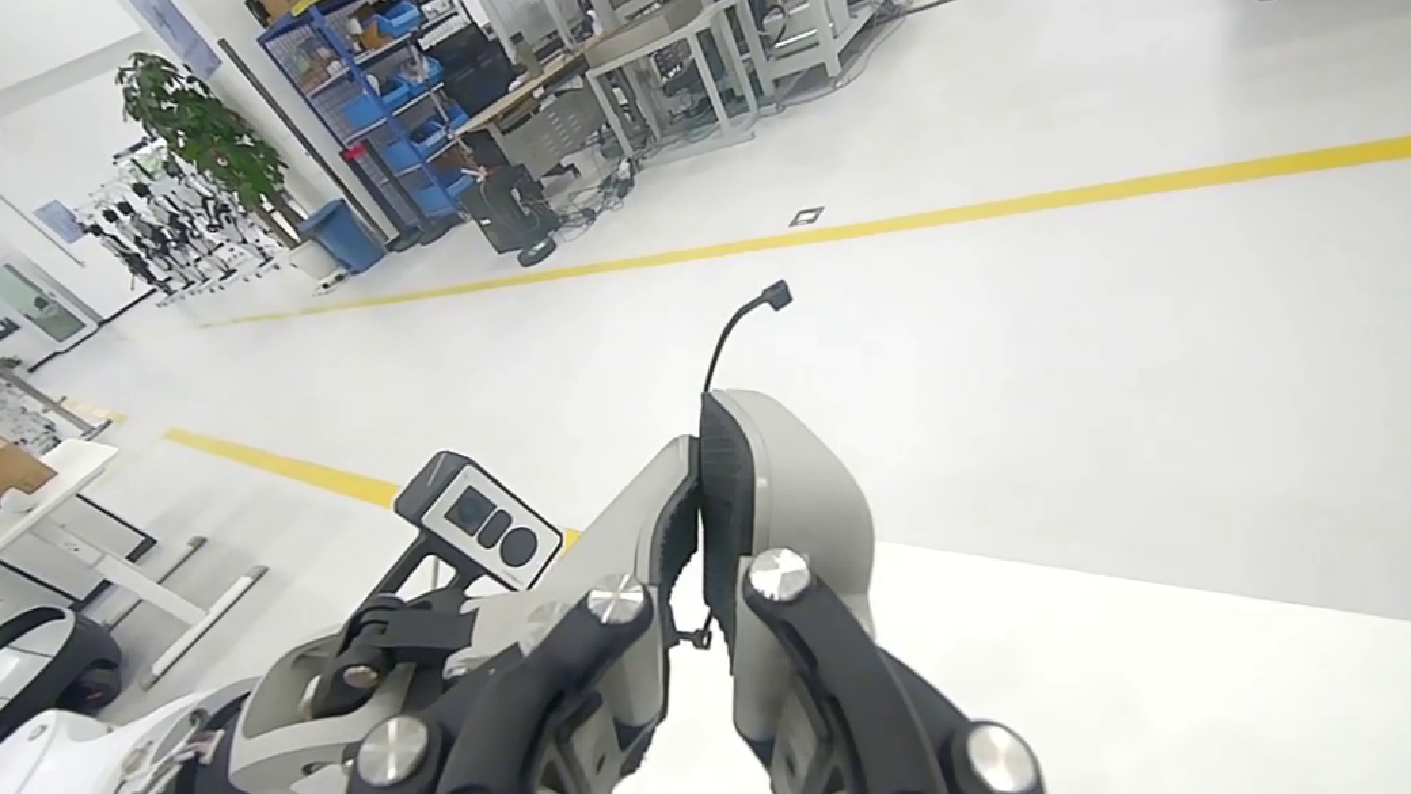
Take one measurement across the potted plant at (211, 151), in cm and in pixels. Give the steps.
Actual size: about 53.0 cm
Edge pixels: (195, 171), (242, 117)
Size in pixels = sqrt((242 - 195)^2 + (171 - 117)^2) = 72 px
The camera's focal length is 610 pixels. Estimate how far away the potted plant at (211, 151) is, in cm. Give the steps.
Distance = focal length * actual size / size in pixels = 610 * 53.0 / 72 = 449.0 cm
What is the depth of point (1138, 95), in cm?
203.8
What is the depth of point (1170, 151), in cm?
176.8
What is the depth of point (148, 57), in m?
4.073
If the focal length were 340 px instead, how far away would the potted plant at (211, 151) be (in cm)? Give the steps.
Distance = focal length * actual size / size in pixels = 340 * 53.0 / 72 = 250.3 cm
